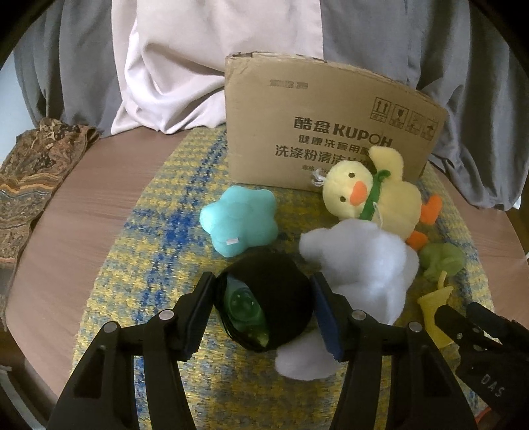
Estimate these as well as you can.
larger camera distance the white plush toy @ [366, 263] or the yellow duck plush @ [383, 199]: yellow duck plush
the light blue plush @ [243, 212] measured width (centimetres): 7
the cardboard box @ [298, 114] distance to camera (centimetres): 17
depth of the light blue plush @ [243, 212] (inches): 7
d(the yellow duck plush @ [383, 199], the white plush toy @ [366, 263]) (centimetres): 9
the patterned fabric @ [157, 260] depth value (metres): 0.18
